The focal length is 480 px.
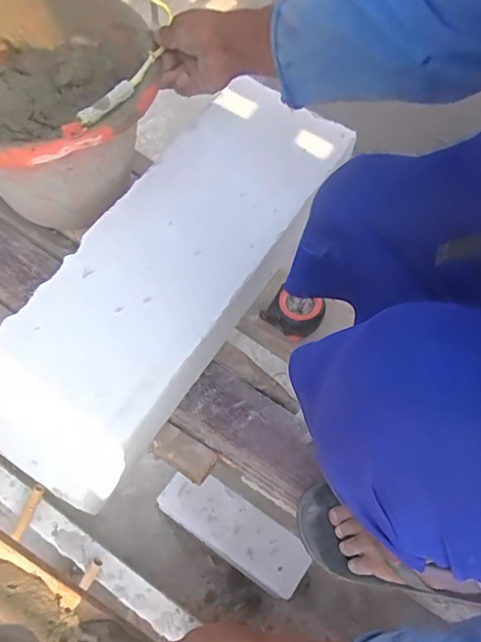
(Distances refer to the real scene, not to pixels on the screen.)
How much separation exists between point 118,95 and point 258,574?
4.956ft

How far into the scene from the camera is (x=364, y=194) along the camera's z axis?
0.47 meters

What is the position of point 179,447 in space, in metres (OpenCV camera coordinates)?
(-0.074, 0.155, 0.571)

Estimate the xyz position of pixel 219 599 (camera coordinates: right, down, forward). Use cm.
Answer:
(-7.7, 103.4, 167.5)

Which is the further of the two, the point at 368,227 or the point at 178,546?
the point at 178,546

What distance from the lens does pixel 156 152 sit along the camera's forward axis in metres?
0.63

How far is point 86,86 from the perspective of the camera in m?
0.65

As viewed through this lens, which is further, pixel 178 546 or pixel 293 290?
pixel 178 546

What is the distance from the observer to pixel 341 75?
455 millimetres

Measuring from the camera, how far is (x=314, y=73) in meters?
0.48

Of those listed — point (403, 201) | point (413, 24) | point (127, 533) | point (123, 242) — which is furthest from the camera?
point (127, 533)

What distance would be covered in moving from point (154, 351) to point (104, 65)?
39.2 cm

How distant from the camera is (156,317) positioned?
1.777 ft

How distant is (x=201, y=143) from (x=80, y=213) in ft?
0.60

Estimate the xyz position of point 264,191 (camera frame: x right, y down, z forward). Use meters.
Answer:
(0.031, -0.164, 0.644)

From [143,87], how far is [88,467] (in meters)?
0.43

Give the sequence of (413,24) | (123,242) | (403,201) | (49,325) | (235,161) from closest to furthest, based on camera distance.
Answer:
1. (413,24)
2. (403,201)
3. (49,325)
4. (123,242)
5. (235,161)

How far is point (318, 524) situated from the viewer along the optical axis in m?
0.52

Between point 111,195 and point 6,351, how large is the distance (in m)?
0.26

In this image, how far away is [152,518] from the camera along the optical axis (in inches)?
70.37

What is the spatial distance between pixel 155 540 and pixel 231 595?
0.35 meters

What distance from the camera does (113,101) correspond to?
55.1 cm
